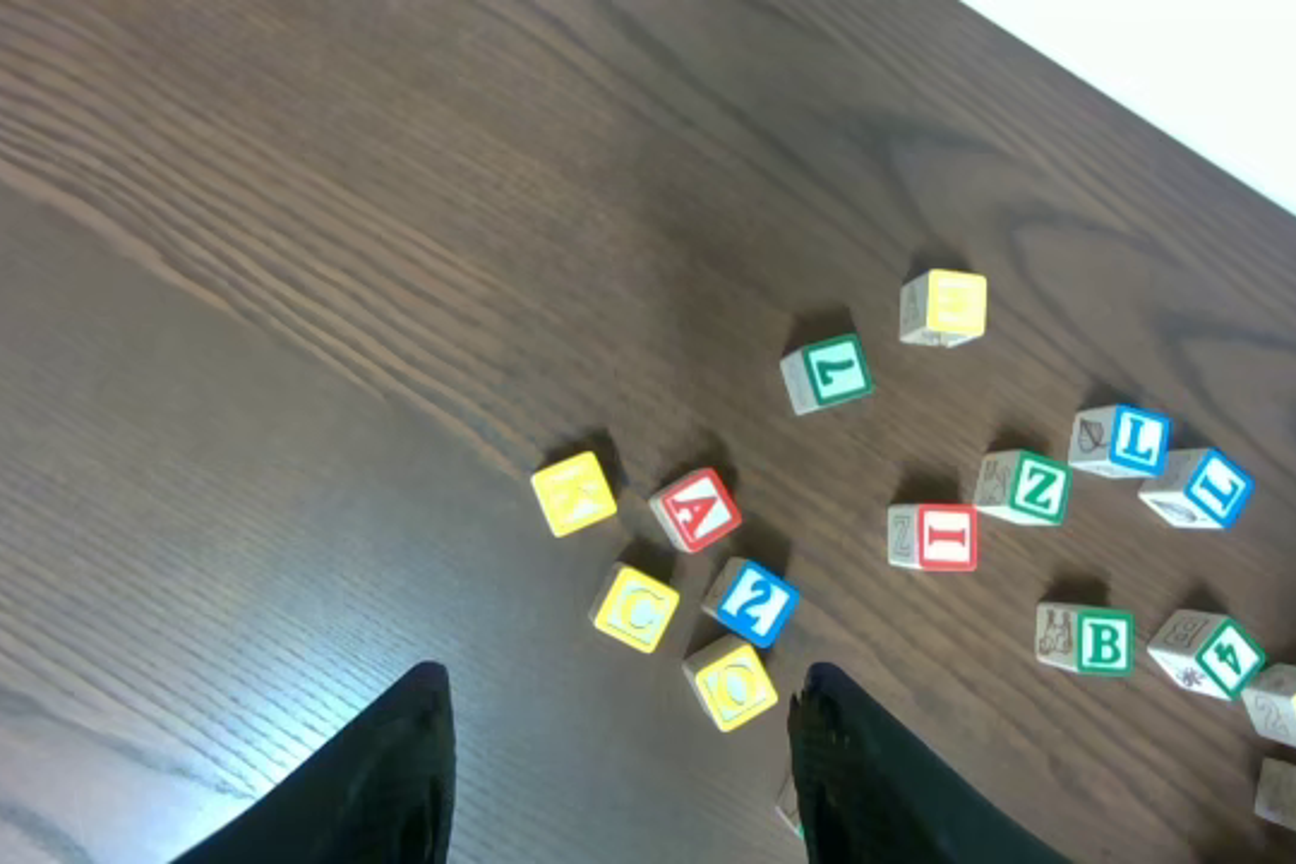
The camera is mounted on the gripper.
Does the left half of the photo contain more or less of the block at (1196, 495) than the right half?
less

A list of the two items meant to run from left to right was accidentally written right to left. Which item heads that mistaken list, the block at (1196, 495) or the yellow cube at (572, 488)?
the block

